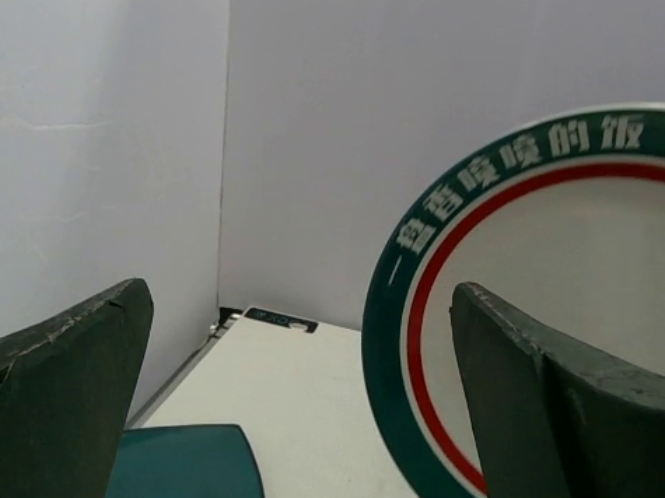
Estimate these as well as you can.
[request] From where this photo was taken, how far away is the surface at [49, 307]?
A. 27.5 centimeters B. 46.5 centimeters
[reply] B
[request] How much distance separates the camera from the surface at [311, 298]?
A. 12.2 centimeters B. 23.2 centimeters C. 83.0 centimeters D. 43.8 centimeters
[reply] C
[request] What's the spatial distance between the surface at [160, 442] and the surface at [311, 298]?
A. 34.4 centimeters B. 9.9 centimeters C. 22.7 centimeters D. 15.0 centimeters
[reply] A
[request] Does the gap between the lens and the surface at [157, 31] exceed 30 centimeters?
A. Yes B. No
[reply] A
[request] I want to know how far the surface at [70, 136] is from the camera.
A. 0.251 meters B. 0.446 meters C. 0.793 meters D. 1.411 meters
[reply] B
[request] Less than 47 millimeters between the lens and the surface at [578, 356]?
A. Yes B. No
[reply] B
